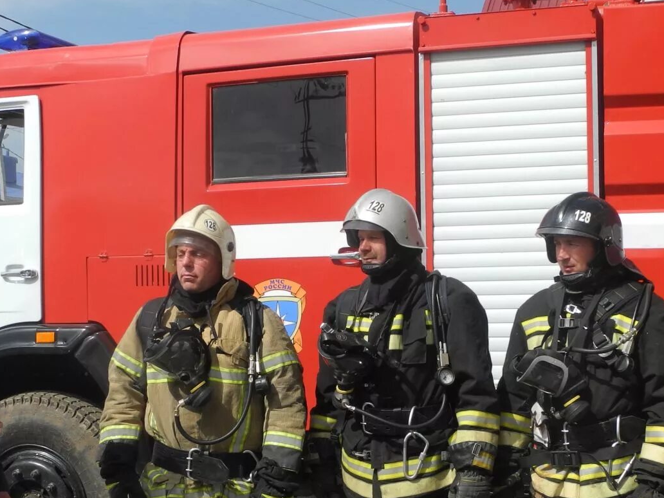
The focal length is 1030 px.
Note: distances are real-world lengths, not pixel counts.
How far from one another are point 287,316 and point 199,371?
1036 millimetres

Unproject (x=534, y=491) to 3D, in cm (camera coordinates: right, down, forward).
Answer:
(76, 91, 385)

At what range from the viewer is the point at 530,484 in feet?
13.0

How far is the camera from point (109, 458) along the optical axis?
12.8ft

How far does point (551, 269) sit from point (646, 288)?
76 centimetres

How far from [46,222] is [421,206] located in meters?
1.94

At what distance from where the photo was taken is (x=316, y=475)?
415cm

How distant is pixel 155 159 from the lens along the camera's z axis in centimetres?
511

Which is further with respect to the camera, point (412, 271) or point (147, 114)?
point (147, 114)

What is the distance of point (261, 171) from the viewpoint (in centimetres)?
495

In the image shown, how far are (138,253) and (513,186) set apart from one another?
1.85 metres

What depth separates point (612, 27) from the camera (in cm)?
445

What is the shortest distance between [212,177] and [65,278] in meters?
0.92

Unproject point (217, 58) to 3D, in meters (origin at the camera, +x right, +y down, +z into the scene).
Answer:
(-0.56, -0.92, 5.07)

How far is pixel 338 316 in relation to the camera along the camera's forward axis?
406 centimetres

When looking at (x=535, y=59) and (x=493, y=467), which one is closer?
(x=493, y=467)

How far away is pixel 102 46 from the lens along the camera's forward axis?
5336 millimetres

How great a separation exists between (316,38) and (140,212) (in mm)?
1200

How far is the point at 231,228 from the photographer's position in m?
4.40

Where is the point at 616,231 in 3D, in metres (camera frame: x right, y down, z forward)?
(1.04, -0.06, 3.79)
